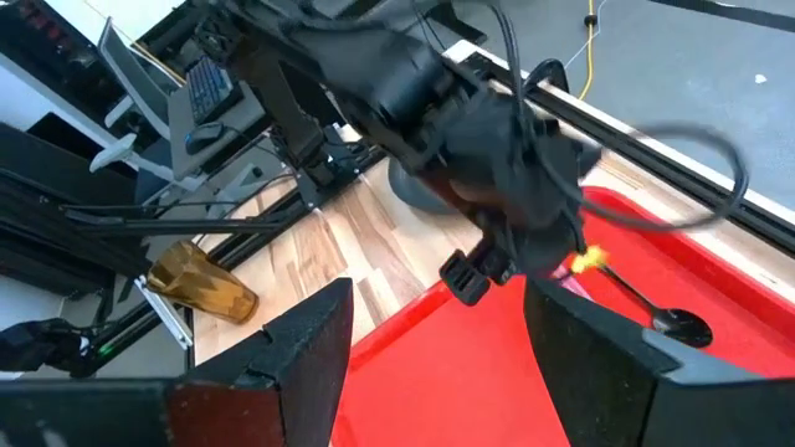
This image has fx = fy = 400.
Along where the gripper points, the separation between its tips and the tray located at x=497, y=374 is 271 millimetres.
To center on the spoon located at x=665, y=314, the arm must translate right.
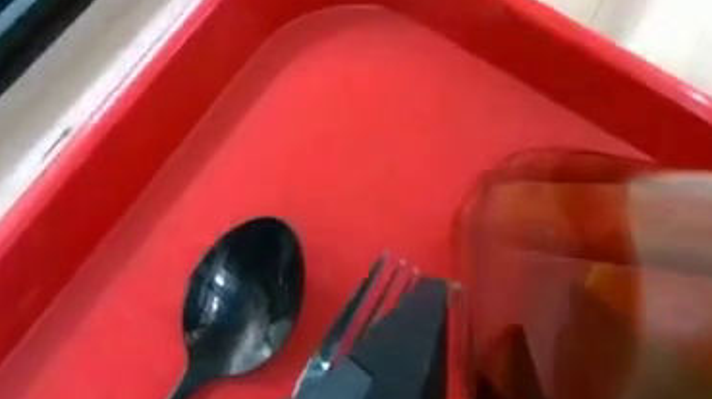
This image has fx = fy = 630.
Along where the gripper points, the separation between its tips and the fork located at x=359, y=309 is 93 millimetres.
To center on the fork located at x=359, y=309, the arm must translate left.
